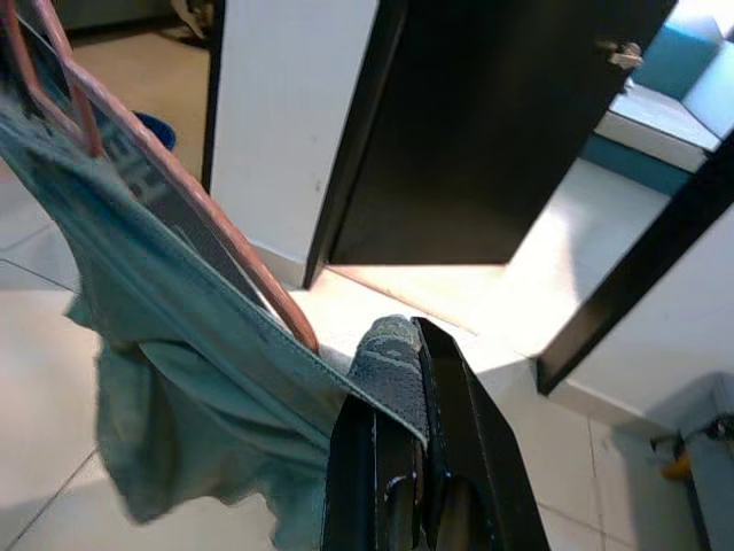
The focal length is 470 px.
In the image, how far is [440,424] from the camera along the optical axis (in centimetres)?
7.0

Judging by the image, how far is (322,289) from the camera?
133.3 centimetres

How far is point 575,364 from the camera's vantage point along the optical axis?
1.18m

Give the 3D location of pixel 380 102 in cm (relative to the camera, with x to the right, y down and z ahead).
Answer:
(2.9, -38.5, 106.4)

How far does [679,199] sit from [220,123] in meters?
1.07

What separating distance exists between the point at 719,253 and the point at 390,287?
803 millimetres

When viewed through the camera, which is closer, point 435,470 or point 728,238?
point 435,470

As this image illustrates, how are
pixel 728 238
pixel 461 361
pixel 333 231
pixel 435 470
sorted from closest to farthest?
1. pixel 435 470
2. pixel 461 361
3. pixel 728 238
4. pixel 333 231

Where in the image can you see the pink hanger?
(196, 206)

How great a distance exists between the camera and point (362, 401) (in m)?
0.07

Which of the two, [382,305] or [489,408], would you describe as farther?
[382,305]

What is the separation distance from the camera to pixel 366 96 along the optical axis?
1.01 metres

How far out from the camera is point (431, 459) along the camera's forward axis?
0.07m

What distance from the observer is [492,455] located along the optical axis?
0.07 m

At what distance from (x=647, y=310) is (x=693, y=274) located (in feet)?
0.40

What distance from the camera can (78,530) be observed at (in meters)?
0.83

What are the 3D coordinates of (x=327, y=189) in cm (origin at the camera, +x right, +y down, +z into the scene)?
(-9.8, -19.5, 113.3)
